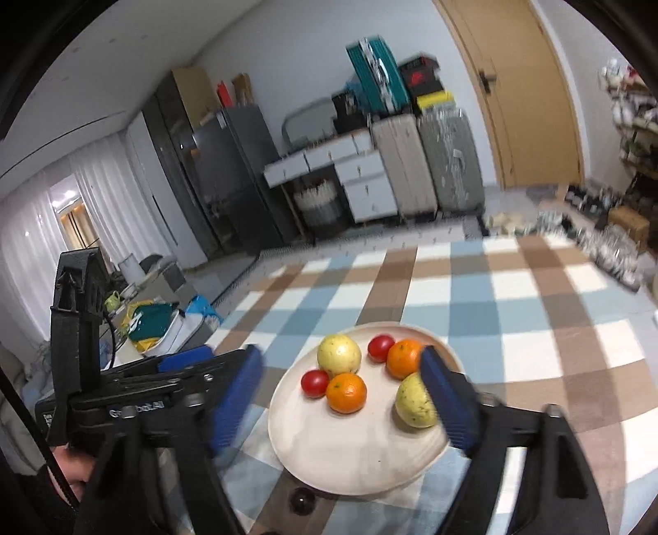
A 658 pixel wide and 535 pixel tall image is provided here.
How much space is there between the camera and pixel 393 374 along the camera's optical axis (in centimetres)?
24.6

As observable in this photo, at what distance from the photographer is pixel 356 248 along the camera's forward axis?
73.76 inches

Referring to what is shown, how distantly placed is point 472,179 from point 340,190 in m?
1.118

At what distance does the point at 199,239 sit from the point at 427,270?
3.490 meters

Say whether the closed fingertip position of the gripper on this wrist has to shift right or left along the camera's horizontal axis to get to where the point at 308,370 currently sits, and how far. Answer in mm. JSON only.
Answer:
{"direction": "left", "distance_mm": 40}

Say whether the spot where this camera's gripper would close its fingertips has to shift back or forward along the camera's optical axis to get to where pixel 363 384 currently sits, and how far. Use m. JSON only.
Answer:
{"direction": "forward", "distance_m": 0.103}

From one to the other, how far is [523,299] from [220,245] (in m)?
3.355

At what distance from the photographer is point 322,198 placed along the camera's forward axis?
6.701 feet

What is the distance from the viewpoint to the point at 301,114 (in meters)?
2.001

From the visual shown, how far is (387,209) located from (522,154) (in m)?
1.408

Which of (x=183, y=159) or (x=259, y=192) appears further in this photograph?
(x=183, y=159)

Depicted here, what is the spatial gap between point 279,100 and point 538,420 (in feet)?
9.387

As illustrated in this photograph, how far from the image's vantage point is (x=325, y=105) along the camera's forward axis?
1.884 metres

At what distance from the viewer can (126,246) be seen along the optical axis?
2482 mm

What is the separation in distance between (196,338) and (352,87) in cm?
214.1

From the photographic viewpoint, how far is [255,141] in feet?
6.721

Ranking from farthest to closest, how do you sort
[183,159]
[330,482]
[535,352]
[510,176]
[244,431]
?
1. [183,159]
2. [510,176]
3. [244,431]
4. [535,352]
5. [330,482]

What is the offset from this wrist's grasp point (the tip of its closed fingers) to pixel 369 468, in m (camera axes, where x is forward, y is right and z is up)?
(0.048, 0.024, -0.124)

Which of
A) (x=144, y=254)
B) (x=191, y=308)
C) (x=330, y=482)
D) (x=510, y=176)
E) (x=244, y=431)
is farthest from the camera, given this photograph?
(x=144, y=254)

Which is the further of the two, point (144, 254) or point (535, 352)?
point (144, 254)

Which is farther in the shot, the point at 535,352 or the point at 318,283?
the point at 318,283

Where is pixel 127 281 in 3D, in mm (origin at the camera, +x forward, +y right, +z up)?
(1208, -1398, 22)

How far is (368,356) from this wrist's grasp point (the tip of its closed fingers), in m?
0.173

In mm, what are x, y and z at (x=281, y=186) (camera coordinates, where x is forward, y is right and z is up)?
(2250, -568, 944)

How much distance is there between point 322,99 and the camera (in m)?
1.884

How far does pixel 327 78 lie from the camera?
1.781 metres

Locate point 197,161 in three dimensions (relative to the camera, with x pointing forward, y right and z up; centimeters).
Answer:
(223.0, -159.8, 137.8)
